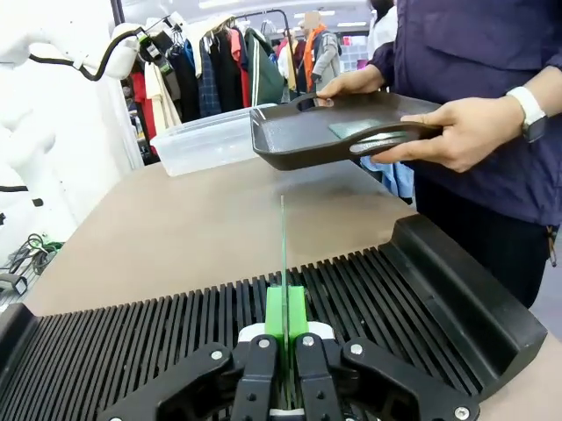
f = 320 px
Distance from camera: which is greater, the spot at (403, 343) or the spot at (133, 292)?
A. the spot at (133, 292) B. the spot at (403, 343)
A.

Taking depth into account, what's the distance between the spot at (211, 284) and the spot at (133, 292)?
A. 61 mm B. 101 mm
B.

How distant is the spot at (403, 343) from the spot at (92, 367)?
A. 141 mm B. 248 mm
B.

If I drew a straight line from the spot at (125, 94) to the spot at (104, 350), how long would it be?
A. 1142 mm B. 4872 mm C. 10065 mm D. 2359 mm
D.

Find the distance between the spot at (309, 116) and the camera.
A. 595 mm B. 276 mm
A.

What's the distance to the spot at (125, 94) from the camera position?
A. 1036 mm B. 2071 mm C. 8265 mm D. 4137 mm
B.

